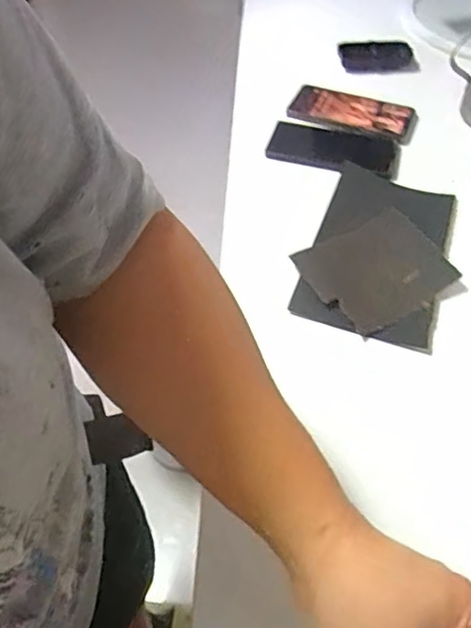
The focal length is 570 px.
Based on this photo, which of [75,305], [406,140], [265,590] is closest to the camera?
[75,305]

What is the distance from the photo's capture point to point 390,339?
51.8cm

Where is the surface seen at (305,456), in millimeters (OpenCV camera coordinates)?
(36, 72, 298)

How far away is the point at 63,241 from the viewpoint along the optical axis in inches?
9.96

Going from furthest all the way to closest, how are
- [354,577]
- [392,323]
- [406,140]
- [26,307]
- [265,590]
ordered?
[406,140] → [392,323] → [265,590] → [354,577] → [26,307]

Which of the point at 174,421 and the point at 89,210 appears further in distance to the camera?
the point at 174,421

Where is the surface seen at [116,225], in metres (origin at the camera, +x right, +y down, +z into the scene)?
(-0.056, -0.043, 0.274)

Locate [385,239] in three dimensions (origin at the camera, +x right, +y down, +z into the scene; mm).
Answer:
(156, -78, 577)

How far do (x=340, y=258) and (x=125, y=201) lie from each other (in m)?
0.33

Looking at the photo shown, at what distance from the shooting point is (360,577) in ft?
0.89

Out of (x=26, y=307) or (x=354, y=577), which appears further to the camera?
(x=354, y=577)

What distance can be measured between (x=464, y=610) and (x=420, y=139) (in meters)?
0.64

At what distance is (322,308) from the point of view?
1.758ft

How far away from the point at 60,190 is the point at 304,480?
17.9 cm

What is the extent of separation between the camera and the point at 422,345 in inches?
20.41

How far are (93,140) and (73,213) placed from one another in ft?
0.13

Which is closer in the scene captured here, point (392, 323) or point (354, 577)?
point (354, 577)

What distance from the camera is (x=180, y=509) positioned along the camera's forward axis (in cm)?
114.0

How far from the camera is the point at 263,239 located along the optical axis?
0.77m

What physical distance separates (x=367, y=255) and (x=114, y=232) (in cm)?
34.7

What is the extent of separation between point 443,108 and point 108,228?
2.106ft

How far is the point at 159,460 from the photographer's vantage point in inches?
48.54

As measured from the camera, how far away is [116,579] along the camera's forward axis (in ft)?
2.24
